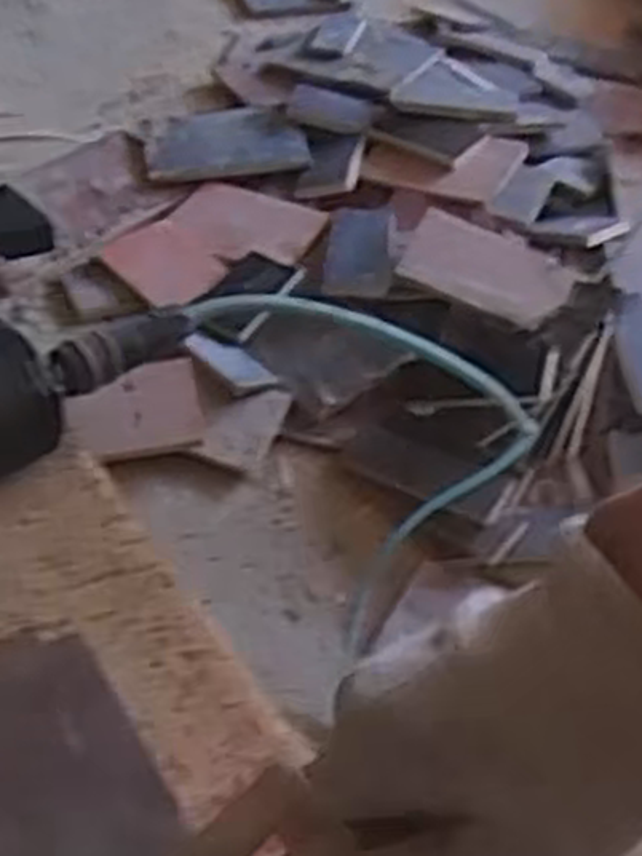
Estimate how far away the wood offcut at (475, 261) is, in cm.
160.7
